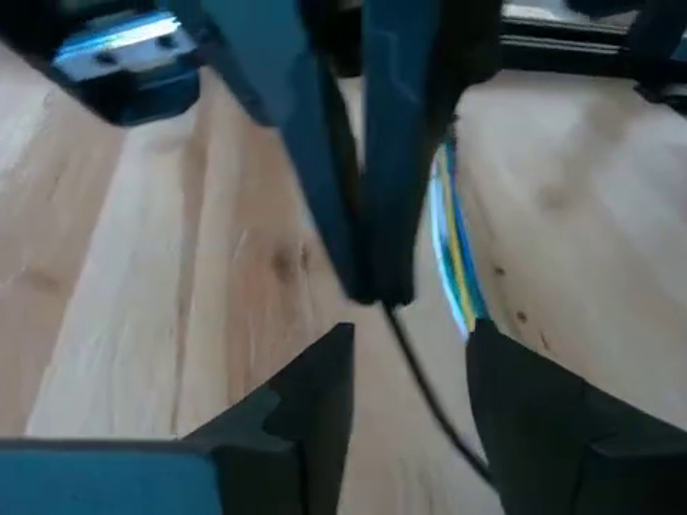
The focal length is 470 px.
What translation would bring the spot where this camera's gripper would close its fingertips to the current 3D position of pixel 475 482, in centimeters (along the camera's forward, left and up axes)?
(3.7, -2.8, -5.3)

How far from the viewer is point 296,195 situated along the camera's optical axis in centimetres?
23.7

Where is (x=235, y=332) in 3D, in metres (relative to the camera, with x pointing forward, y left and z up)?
(0.177, 0.041, -0.028)

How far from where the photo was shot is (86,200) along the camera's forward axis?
218 mm

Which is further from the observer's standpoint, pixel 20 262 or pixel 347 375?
pixel 20 262

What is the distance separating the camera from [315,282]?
0.199 m

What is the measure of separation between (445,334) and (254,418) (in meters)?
0.136

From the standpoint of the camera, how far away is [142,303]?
7.14 inches

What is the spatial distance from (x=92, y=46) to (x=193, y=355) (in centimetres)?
10.2

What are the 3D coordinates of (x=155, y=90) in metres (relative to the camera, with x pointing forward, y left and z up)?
(0.159, 0.063, 0.056)

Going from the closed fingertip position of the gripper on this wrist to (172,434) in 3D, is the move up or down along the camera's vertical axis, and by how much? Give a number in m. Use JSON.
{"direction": "down", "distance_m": 0.036}

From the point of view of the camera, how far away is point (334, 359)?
0.082m

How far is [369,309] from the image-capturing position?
0.191 meters

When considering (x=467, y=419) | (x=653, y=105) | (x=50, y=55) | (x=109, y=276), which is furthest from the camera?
(x=653, y=105)

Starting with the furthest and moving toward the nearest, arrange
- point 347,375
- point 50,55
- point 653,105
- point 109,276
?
point 653,105 > point 109,276 > point 50,55 > point 347,375

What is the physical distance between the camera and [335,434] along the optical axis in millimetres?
78

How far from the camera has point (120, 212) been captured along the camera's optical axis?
0.215 metres

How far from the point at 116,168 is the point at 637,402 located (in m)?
0.257

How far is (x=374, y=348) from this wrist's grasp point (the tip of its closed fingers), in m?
0.071

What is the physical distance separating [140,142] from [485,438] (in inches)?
9.25

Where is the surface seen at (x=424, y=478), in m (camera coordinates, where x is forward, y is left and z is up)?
(0.145, -0.026, -0.070)

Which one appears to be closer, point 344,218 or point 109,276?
point 344,218

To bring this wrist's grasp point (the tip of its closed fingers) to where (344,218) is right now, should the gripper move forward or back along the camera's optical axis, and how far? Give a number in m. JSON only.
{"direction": "back", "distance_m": 0.021}

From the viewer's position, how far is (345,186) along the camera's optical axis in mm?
91

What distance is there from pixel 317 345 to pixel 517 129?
27.6 centimetres

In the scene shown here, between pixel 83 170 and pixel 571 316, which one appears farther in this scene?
pixel 83 170

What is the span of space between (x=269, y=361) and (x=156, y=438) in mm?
44
